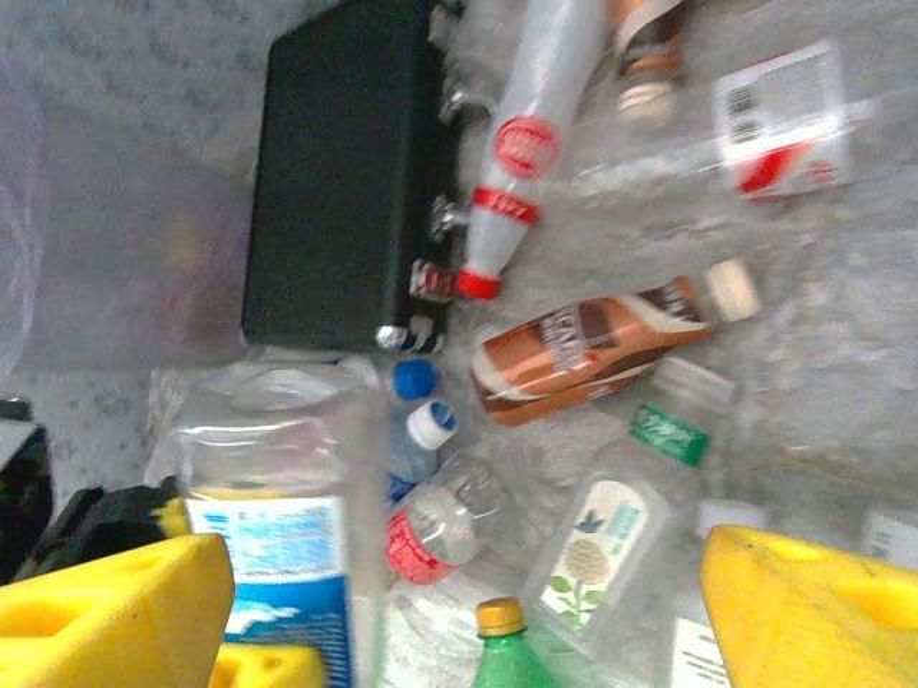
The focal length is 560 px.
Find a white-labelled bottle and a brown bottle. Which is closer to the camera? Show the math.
White-labelled bottle: pixel (565, 32), depth ≈ 34.4 cm
Brown bottle: pixel (575, 354), depth ≈ 31.2 cm
Compare the depths: 31.2 < 34.4
Closer to the camera: brown bottle
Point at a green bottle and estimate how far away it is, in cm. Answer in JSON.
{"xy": [511, 665], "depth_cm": 33.6}
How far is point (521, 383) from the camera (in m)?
0.327
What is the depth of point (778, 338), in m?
0.300
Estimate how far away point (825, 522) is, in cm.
27.9
